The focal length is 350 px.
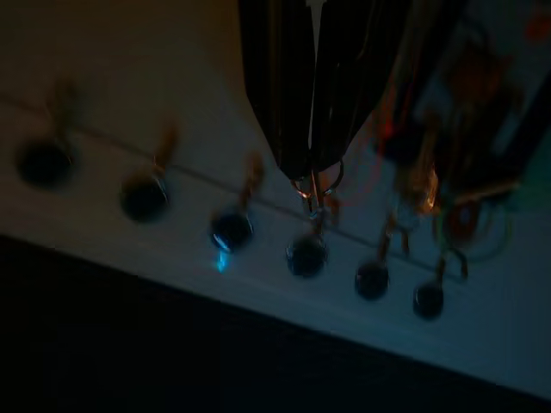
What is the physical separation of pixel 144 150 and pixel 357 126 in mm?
95

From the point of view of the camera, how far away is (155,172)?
14.4 centimetres

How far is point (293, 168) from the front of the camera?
0.09 m

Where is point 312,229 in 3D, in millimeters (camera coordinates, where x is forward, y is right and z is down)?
(164, 17, 13)

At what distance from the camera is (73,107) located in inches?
5.28

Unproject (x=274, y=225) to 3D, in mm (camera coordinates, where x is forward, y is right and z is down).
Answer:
(157, -1, 11)

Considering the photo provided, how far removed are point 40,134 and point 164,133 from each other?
4.6cm

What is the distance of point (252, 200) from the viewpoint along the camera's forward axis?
0.15m

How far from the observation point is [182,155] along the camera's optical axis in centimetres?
14.8

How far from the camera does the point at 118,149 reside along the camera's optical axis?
0.456ft

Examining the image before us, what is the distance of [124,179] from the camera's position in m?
0.14

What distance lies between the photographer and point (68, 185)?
138mm

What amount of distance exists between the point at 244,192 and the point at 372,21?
99 millimetres

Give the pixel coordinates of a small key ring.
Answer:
(317,182)
